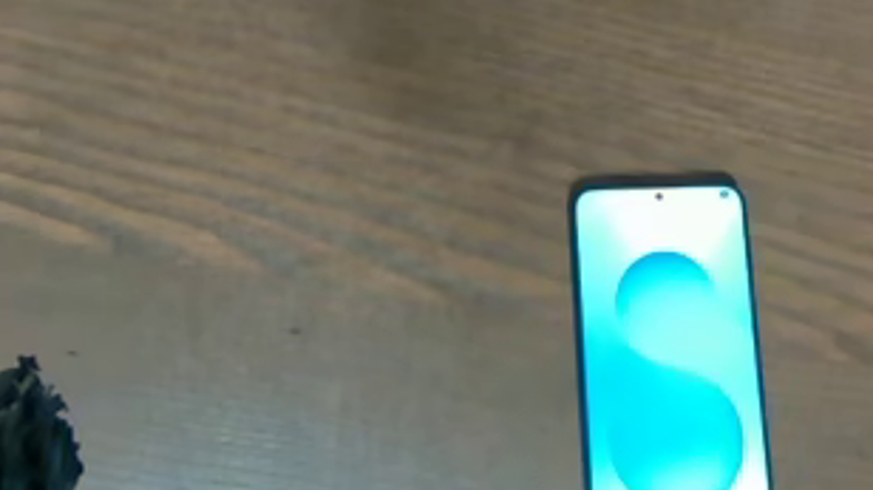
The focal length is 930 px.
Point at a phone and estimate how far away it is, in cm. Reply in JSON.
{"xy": [667, 304], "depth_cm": 37.5}
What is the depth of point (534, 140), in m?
0.391
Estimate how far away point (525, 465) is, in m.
0.360
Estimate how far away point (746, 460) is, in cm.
36.5
